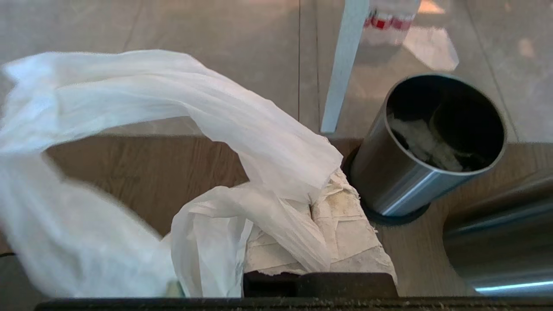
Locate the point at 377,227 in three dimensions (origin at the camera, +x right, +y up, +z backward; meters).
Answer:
(0.241, -0.171, -0.681)

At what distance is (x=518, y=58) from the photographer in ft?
3.039

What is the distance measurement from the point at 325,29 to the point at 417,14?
0.363 meters

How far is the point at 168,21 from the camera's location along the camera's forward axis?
1031 millimetres

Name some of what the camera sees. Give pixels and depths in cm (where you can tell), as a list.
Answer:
- steel bin (414, 172): 45.8 cm
- trash bag (242, 129)

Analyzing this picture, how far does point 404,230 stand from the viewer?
681 mm

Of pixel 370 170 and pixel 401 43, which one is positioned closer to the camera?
pixel 370 170

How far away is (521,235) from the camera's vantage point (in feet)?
1.600

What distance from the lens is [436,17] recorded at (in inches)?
40.00

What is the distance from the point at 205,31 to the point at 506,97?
1.011 metres

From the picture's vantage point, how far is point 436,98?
54.3 cm

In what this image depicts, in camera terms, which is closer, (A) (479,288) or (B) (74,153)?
(A) (479,288)

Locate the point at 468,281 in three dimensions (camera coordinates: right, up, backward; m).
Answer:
(0.427, -0.279, -0.625)

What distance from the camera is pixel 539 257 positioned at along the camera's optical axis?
0.470m

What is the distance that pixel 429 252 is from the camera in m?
0.656

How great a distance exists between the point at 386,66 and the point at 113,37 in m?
0.966

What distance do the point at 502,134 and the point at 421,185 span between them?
0.154m

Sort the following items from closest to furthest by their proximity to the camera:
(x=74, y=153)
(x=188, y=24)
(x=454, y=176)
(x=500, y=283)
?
(x=454, y=176)
(x=500, y=283)
(x=74, y=153)
(x=188, y=24)
